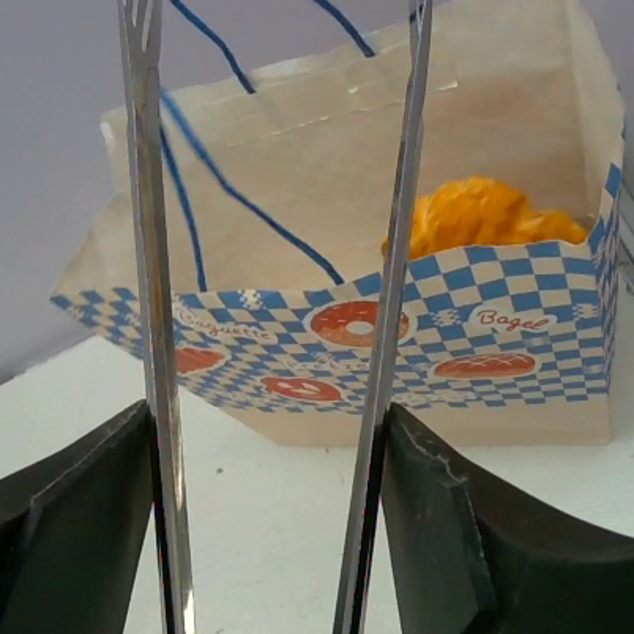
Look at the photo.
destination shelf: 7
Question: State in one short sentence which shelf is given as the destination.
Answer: The destination is shelf 7.

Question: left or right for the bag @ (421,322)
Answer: right

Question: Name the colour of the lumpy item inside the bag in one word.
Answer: Orange

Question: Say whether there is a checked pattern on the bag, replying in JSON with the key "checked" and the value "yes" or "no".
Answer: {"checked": "yes"}

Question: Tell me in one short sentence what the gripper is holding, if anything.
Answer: The gripper doesn't appear to be holding anything.

